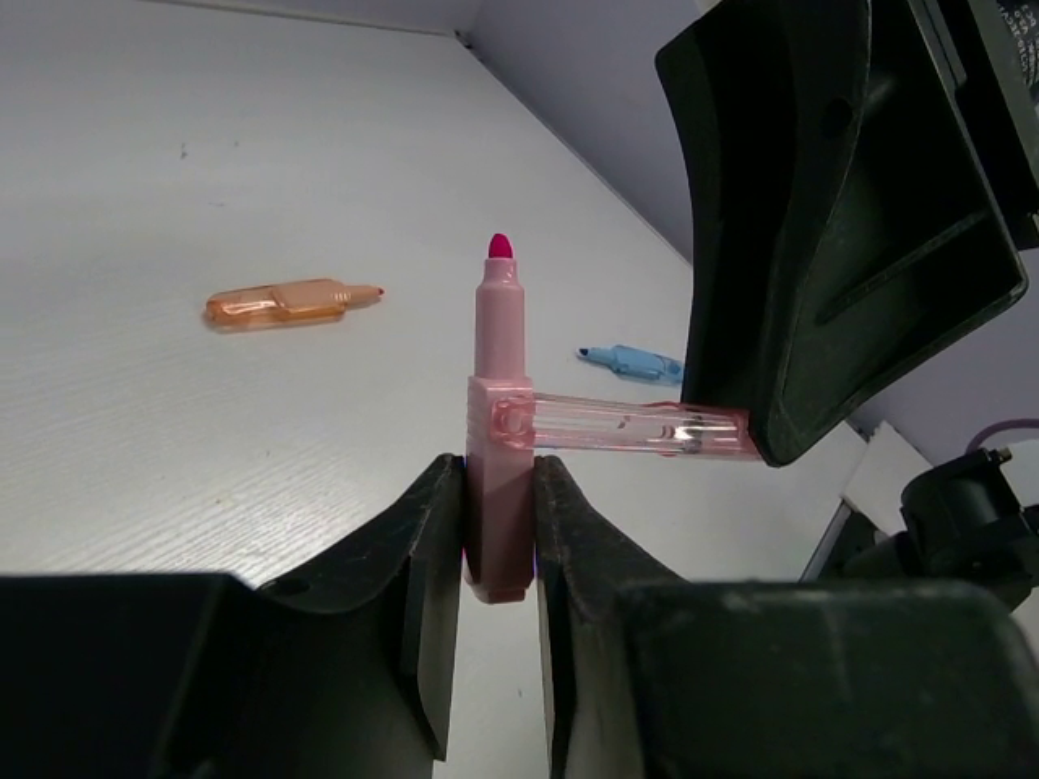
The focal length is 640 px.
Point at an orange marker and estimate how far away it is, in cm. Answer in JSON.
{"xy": [319, 299], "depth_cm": 39.8}
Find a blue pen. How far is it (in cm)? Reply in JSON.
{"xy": [633, 364], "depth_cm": 51.9}
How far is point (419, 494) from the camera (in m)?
0.11
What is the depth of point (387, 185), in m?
0.53
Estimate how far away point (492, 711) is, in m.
0.30
